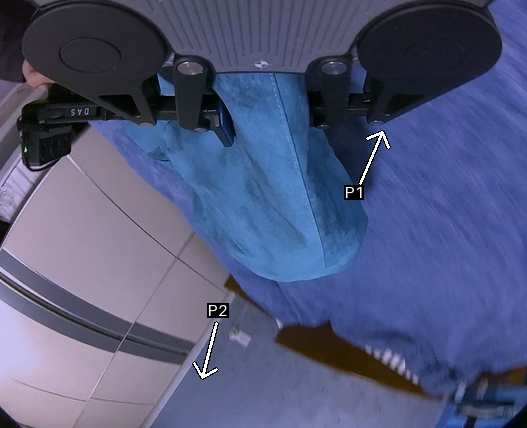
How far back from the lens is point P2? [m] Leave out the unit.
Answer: 1.8
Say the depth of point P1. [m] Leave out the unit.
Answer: 0.2
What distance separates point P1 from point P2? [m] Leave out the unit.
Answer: 2.4
